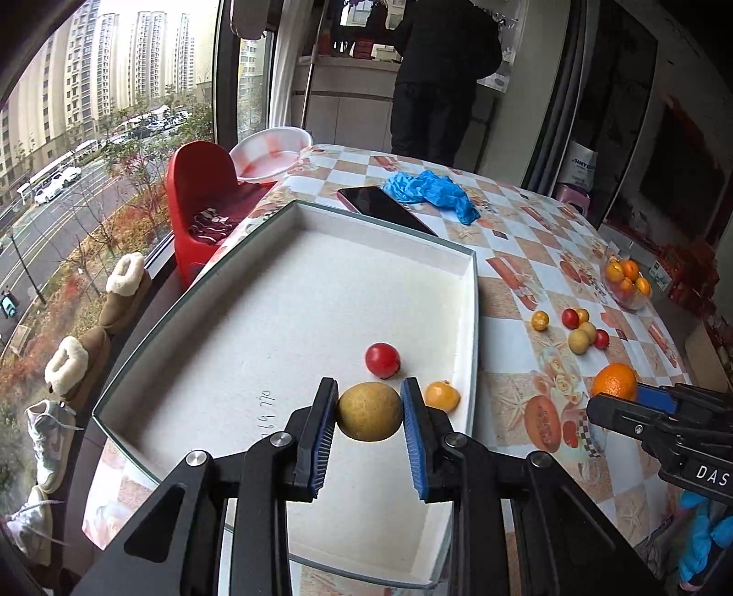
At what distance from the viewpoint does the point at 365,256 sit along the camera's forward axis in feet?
0.965

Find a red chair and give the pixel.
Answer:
[202, 202]

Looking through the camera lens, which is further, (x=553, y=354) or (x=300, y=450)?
(x=553, y=354)

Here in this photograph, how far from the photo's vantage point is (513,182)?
1401 millimetres

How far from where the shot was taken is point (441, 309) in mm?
256

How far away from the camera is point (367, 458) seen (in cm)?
15.5

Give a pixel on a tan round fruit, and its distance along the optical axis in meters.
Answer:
(369, 411), 0.101 meters

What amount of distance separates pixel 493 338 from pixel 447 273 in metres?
0.088

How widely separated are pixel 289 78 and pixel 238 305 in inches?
62.12

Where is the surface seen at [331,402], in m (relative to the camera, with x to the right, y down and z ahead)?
(-0.014, 0.034, 0.103)

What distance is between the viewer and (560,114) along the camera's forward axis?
1014 mm

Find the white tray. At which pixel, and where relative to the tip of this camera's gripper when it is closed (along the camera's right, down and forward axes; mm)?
(293, 284), offset (-67, -60, 117)

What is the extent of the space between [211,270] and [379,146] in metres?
1.552

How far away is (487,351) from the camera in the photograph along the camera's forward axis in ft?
0.765

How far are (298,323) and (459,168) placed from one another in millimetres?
1648

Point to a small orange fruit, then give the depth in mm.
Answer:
[441,395], 174 mm

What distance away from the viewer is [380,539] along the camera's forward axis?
12.1 centimetres

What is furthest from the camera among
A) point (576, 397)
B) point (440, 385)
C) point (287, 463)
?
point (576, 397)

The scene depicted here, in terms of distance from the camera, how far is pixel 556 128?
1087mm

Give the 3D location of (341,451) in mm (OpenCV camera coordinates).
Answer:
(-17, 83, 155)

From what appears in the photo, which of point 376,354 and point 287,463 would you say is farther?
point 376,354

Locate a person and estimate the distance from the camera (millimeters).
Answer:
(440,78), 871 millimeters

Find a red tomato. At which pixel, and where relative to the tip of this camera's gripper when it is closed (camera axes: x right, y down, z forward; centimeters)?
(383, 360), offset (0.9, -0.4, 5.2)
